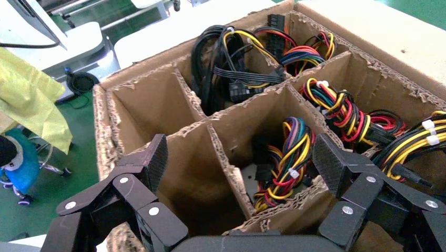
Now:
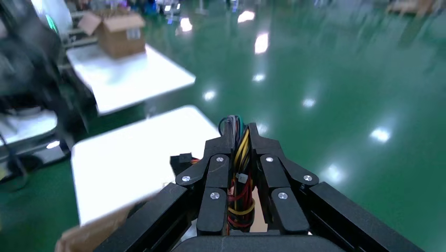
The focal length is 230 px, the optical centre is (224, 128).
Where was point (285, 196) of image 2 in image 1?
on the gripper
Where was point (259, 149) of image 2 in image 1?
on the gripper
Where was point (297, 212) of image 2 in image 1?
on the gripper
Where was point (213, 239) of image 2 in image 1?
on the gripper
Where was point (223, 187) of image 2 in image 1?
on the gripper
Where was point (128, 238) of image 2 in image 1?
on the gripper
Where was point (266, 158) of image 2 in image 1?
on the gripper
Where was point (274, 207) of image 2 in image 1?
on the gripper
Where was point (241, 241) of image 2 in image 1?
on the gripper
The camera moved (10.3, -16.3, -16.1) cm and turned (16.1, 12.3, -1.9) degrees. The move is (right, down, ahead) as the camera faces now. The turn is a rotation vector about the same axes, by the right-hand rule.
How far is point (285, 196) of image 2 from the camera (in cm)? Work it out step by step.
In image 1: it moves with the camera, so can't triangulate
Depth by eye ≈ 8.7 cm
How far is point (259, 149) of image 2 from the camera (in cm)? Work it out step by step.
In image 1: it moves with the camera, so can't triangulate
Depth by eye ≈ 12.3 cm
